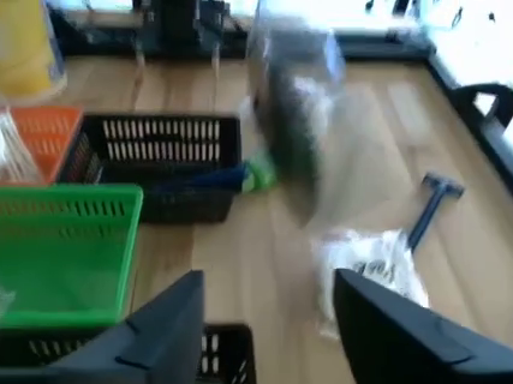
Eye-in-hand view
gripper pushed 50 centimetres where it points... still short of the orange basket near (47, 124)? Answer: no
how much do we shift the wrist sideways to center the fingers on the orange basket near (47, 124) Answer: left by 7.9 inches
